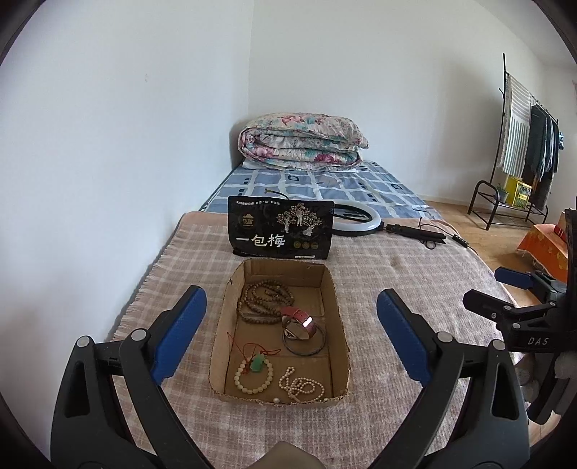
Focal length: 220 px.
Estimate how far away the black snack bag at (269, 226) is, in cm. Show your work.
Actual size ≈ 23.6 cm
Endpoints: (228, 224), (331, 231)
Size in the image = √((331 - 228)² + (231 - 224)²) = 103 px
Depth = focal length · actual size / size in the image = 220 · 23.6 / 103 = 50.4 cm
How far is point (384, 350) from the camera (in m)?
0.310
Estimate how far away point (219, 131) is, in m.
0.952
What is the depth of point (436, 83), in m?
1.317
